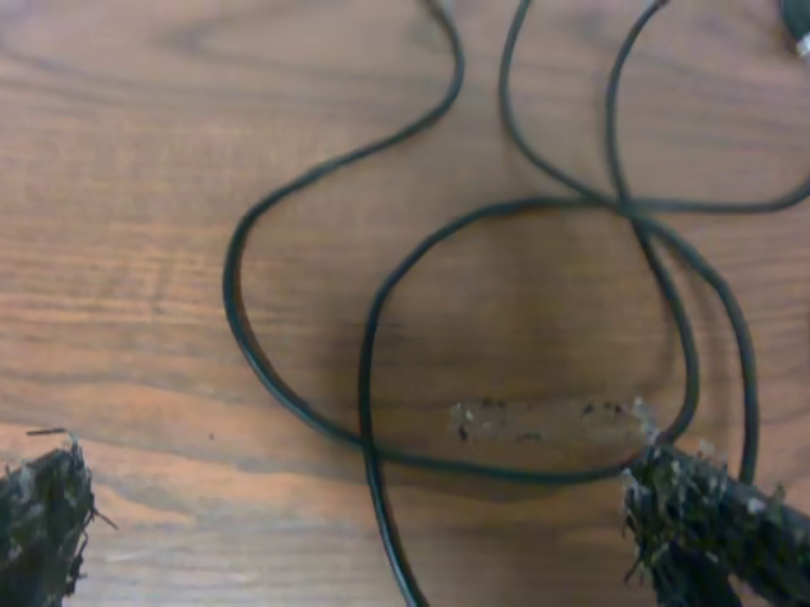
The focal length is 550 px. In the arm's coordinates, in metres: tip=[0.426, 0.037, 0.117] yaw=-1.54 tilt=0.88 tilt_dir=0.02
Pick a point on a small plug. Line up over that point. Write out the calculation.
Small plug: pixel (797, 27)
Going straight down, the gripper lands at: (340, 537)
Gap right in the picture ≈ 0.254 m
Gap up in the picture ≈ 0.262 m
Picture right, in the arm's axes = (cos(yaw), sin(yaw)) = (cos(-1.54), sin(-1.54)) = (0.031, -1.000)
Picture up, in the arm's axes = (-sin(yaw), cos(yaw)) = (1.000, 0.031)
Move = gap right · picture right + gap up · picture up = 0.254 · (0.031, -1.000) + 0.262 · (1.000, 0.031) = (0.270, -0.246) m
Target = tip + move = (0.426, 0.037) + (0.270, -0.246) = (0.696, -0.209) m
Distance to move = √(0.270² + (-0.246)²) = 0.365 m
Already lined up (within 0.02 m)? 0.365 ≥ 0.02, so no
